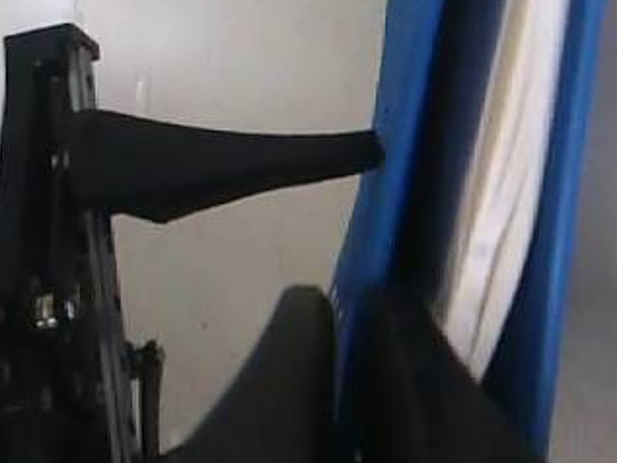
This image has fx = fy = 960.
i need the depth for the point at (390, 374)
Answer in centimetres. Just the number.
9.5
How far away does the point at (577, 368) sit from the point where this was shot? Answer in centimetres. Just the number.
23.5
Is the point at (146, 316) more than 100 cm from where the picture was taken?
No.
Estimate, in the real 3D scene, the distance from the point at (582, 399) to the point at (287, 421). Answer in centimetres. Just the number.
16.1
